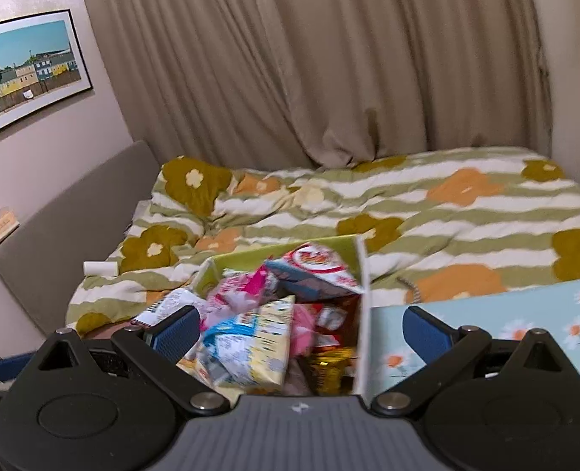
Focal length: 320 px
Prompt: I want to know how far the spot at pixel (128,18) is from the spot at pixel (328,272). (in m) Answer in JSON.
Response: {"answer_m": 1.67}

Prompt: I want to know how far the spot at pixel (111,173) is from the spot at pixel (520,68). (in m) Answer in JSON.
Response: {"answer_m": 1.95}

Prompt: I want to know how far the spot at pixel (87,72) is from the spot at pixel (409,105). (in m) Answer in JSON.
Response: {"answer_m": 1.60}

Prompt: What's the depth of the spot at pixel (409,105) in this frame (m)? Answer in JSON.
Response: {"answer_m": 1.24}

